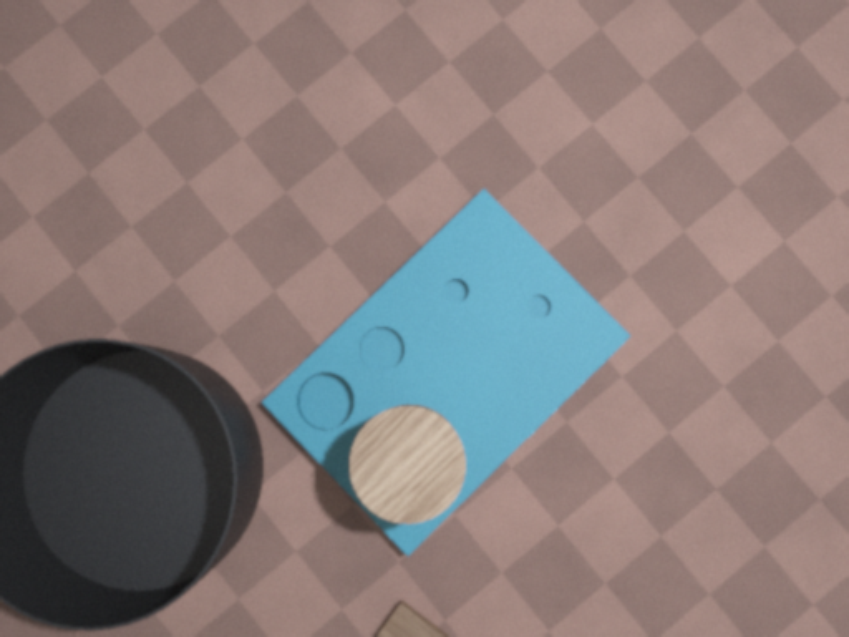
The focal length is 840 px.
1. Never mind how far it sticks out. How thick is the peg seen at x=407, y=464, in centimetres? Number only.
4.5
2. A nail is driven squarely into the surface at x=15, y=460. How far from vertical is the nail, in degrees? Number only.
88
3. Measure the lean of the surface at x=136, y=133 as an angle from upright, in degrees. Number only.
90
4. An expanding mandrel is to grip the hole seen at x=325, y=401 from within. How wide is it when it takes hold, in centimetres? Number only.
2.5
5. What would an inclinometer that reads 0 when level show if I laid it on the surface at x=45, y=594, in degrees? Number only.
89
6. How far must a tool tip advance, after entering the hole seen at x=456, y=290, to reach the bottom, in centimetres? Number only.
0.5
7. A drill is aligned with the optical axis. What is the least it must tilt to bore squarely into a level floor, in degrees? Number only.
5
